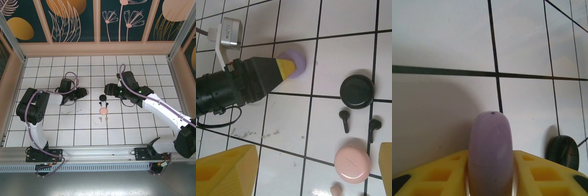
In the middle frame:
1. Does a 8 centimeters opening suffice to grasp the pink charging case seen at (351, 164) across its width? Write 1 for yes and 0 for no.
1
2. what is distance between the black charging case seen at (356, 90) and the pink charging case seen at (351, 164)
About 9.8 centimeters
3. Tell me the distance from the viewpoint to the pink charging case seen at (351, 164).
About 24.4 centimeters
